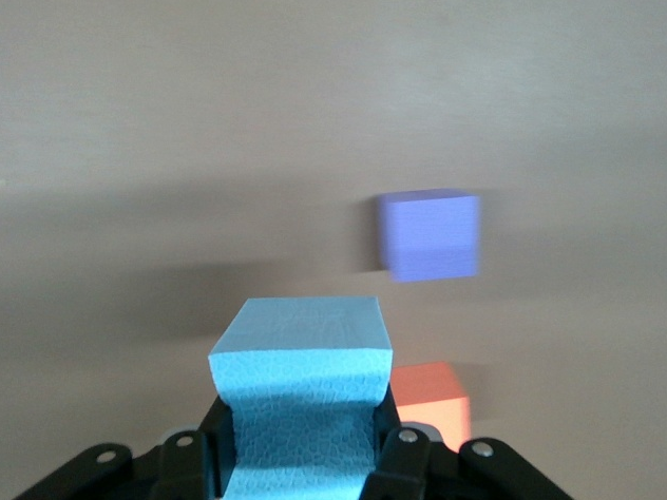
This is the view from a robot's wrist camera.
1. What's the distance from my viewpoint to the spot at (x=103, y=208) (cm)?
approx. 34.6 cm
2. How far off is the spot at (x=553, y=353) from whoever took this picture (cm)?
approx. 39.3 cm
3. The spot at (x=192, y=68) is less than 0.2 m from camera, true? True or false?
false
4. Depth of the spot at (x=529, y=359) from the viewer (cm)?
approx. 39.4 cm
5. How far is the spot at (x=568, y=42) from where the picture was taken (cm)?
approx. 32.1 cm
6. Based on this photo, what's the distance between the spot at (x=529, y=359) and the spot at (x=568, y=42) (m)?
approx. 0.280 m
